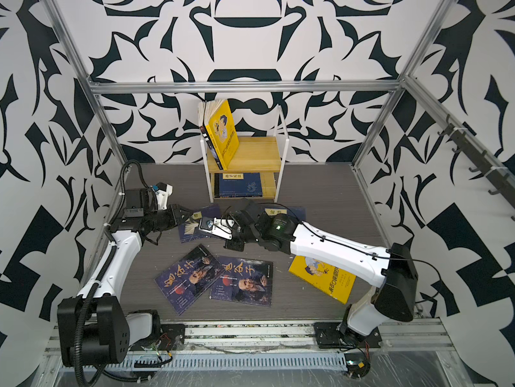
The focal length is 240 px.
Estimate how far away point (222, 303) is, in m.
0.820
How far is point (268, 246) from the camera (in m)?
0.550
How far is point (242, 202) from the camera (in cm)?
57.8
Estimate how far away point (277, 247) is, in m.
0.533
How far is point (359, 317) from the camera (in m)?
0.596
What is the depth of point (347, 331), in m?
0.663
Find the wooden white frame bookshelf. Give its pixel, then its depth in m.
(255, 169), 0.942 m
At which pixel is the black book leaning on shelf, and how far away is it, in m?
(203, 128), 0.785 m
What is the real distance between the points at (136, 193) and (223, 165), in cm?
35.6
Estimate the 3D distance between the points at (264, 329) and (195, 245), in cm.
37.7
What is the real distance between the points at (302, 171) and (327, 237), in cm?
77.4
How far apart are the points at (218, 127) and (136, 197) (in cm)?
37.1
